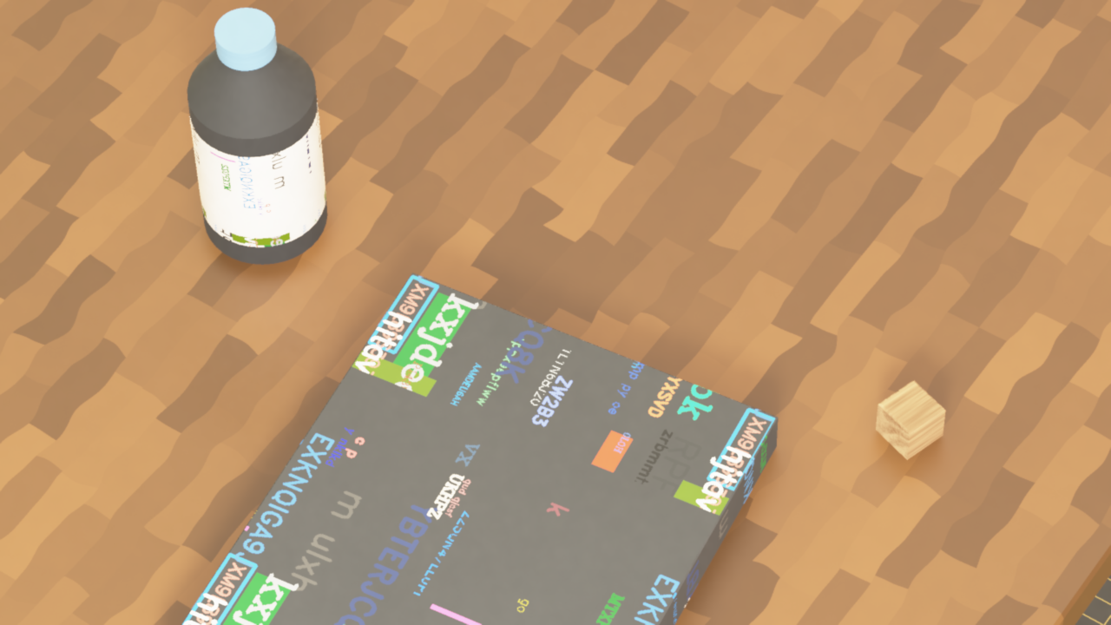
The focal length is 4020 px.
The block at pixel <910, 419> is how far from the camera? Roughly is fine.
2.0 meters

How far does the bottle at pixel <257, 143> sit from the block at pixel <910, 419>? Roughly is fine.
0.4 meters

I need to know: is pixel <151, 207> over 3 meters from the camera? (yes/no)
No

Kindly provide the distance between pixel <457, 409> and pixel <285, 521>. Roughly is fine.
0.1 meters

